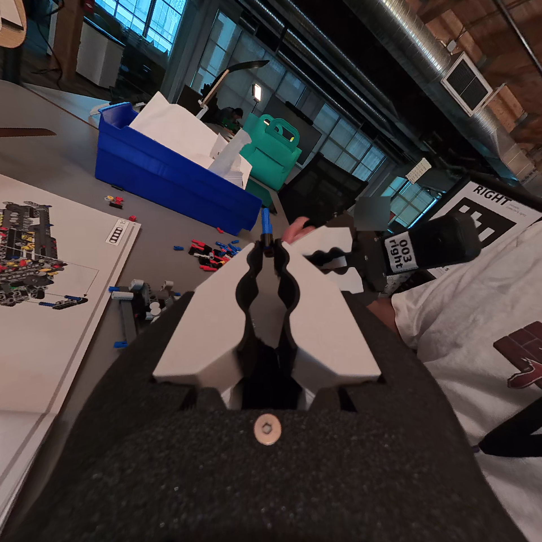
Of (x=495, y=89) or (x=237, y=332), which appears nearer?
(x=237, y=332)

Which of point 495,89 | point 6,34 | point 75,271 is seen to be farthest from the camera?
point 495,89

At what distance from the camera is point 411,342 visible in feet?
1.32

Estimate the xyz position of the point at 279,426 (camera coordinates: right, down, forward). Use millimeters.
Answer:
(2, 35, 51)

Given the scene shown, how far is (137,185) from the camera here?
0.40 metres

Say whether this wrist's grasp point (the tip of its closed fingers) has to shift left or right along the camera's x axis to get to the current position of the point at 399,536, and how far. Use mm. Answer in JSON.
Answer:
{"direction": "right", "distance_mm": 21}

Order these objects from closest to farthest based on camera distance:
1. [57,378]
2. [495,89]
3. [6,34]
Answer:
[57,378] → [6,34] → [495,89]

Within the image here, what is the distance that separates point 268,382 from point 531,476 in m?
0.25

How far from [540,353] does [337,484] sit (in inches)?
13.14

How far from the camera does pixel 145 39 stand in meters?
4.74

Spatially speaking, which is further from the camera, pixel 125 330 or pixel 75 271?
pixel 75 271

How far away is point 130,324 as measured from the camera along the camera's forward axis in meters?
0.20

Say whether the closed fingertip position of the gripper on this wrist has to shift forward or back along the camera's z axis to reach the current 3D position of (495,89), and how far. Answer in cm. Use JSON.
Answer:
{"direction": "forward", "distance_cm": 288.4}

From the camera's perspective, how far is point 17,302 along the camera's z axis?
0.17m

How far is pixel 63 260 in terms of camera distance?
22.4 centimetres

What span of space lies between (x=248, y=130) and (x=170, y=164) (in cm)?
104.8

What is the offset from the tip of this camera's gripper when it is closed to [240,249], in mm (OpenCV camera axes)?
(-62, -29, 308)

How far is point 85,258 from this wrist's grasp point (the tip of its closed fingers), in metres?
0.21

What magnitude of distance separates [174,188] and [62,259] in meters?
0.23

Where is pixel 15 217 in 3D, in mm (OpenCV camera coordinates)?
(-259, -54, 230)

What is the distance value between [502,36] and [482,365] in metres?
4.78

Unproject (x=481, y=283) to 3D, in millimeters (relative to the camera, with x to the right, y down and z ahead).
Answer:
(300, 18, 324)

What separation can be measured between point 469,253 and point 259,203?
35.3 centimetres

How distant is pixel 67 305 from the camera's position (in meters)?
0.19

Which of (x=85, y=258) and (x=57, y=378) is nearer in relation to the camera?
(x=57, y=378)

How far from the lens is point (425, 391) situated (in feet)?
0.20

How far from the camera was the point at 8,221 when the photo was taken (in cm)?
22.3
